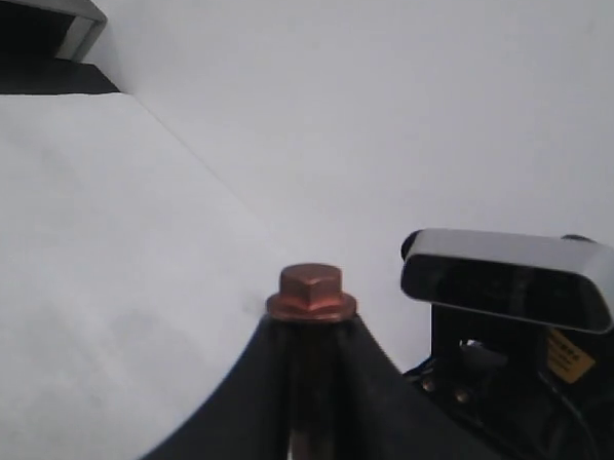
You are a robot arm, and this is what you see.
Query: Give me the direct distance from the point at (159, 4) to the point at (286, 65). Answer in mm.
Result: 184 mm
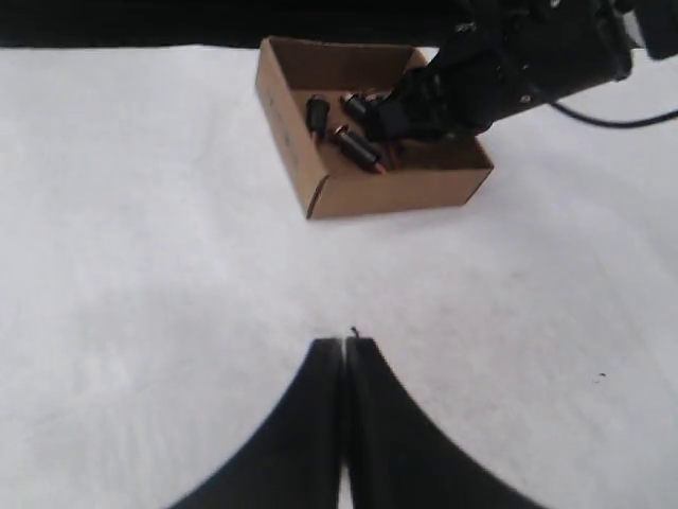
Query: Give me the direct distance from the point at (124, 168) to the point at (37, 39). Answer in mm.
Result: 149 mm
